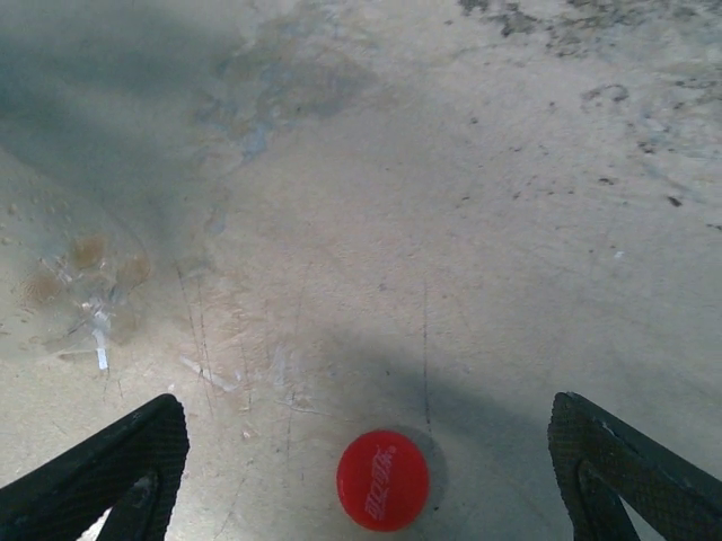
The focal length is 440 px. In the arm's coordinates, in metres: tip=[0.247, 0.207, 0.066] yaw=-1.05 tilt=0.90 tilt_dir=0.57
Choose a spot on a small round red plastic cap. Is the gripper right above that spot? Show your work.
Small round red plastic cap: at (381, 473)
Going straight down, the gripper lands at: (379, 433)
Gap right in the image: about 0.001 m
Gap up in the image: about -0.013 m
Image right, in the arm's axes = (cos(yaw), sin(yaw)) = (cos(-1.05), sin(-1.05)) = (0.498, -0.867)
Image up, in the arm's axes = (-sin(yaw), cos(yaw)) = (0.867, 0.498)
Move = gap right * image right + gap up * image up = 0.001 * (0.498, -0.867) + (-0.013) * (0.867, 0.498) = (-0.011, -0.007) m
Target = tip + move = (0.247, 0.207) + (-0.011, -0.007) = (0.236, 0.200) m
Distance to move = sqrt((-0.011)^2 + (-0.007)^2) = 0.013 m
Lined up (within 0.02 m)? 0.013 < 0.02, so yes
